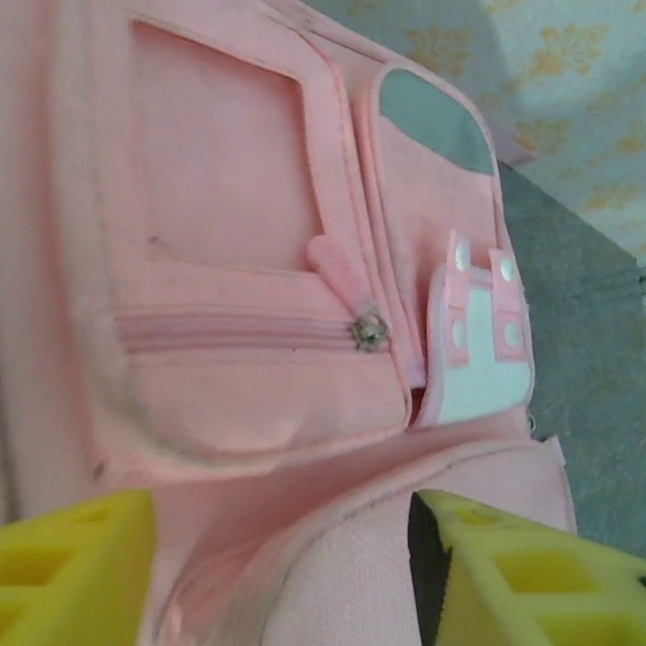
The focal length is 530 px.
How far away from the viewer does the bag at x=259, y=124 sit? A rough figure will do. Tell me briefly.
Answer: About 19 centimeters from the camera.
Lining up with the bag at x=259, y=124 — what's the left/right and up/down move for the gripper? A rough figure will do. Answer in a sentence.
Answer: 1 centimeter to the left and 5 centimeters up should do it.
